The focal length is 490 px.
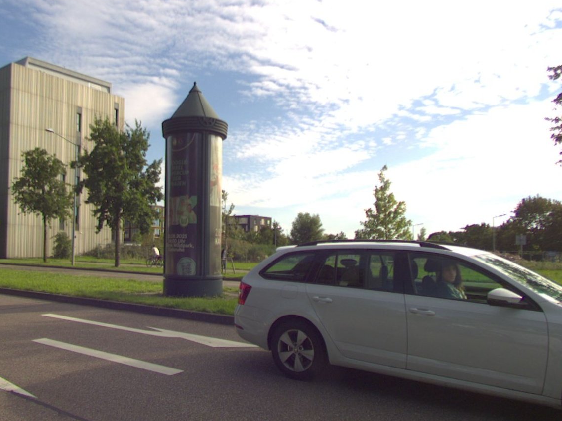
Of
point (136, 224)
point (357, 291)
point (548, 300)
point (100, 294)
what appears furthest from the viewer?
point (136, 224)

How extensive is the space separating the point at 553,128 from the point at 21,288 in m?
20.7

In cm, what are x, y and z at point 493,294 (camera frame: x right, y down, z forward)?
(171, 68, 439)

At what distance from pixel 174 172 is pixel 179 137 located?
0.83 m

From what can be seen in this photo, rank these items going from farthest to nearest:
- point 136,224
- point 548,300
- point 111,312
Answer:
point 136,224 > point 111,312 > point 548,300

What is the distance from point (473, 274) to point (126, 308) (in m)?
7.64

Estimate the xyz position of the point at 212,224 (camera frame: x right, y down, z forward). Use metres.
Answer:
(-1.70, 0.33, 12.11)

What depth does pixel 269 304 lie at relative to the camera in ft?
17.9

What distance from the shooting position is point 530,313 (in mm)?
4331

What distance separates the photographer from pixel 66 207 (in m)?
38.2

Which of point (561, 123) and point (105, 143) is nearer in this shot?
point (561, 123)

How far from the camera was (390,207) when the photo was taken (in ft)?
76.3

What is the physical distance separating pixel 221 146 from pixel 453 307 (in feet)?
29.2

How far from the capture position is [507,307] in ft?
14.4

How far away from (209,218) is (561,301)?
8620 mm

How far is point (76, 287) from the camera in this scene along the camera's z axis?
1313cm

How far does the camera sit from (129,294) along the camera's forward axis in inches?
486

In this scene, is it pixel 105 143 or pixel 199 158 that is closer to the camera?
pixel 199 158

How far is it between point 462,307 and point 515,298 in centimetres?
40

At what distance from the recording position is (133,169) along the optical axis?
34905mm

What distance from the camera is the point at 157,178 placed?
35747mm

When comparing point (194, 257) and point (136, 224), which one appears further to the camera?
point (136, 224)

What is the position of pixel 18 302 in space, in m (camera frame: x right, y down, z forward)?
(-6.66, 2.27, 11.61)
